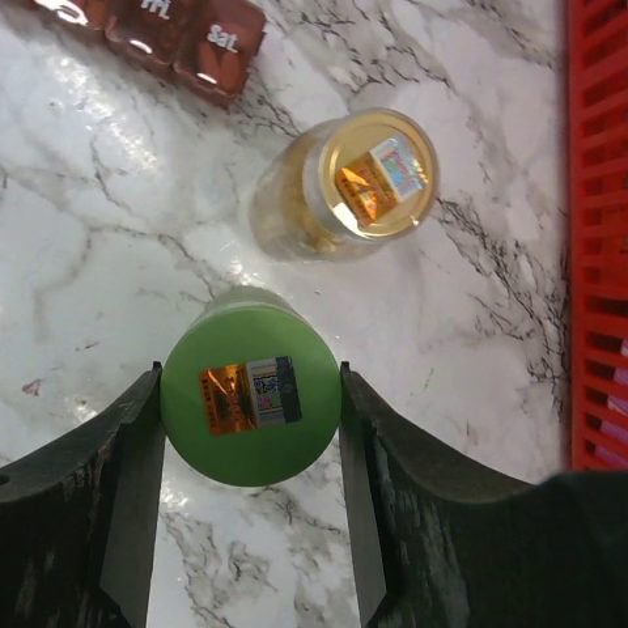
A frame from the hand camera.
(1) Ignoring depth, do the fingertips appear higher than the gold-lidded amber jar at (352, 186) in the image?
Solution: no
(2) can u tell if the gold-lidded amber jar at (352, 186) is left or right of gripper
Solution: right
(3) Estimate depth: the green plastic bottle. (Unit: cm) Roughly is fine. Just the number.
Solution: 13
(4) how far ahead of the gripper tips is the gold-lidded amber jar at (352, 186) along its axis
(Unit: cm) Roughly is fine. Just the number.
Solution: 4
